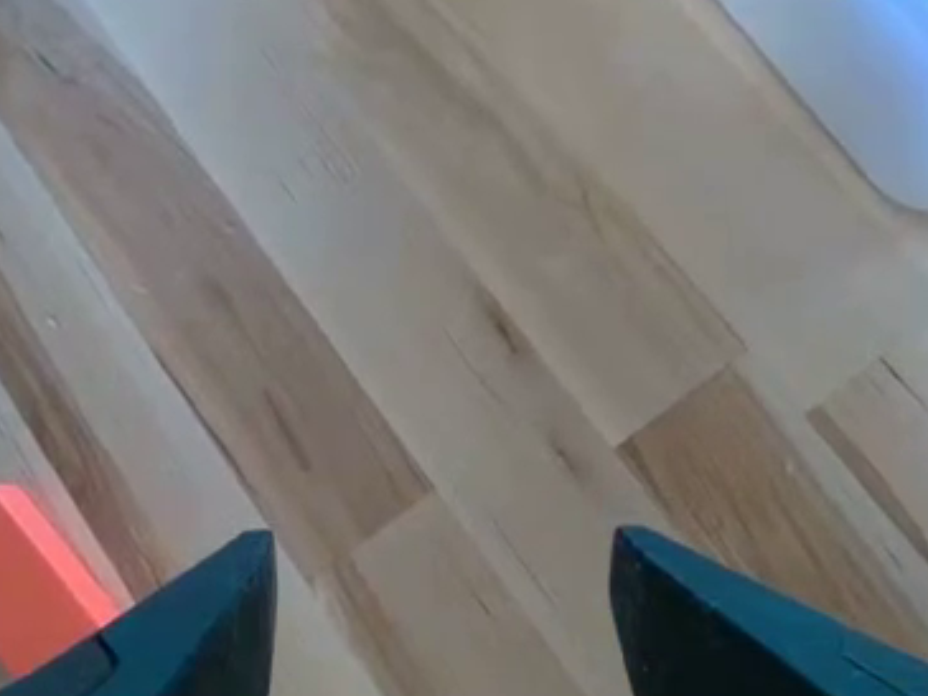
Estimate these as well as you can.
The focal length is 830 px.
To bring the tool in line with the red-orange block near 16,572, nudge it left.
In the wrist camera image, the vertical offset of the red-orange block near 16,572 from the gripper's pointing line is 2.4 inches down.
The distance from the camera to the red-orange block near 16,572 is 8.8 inches.
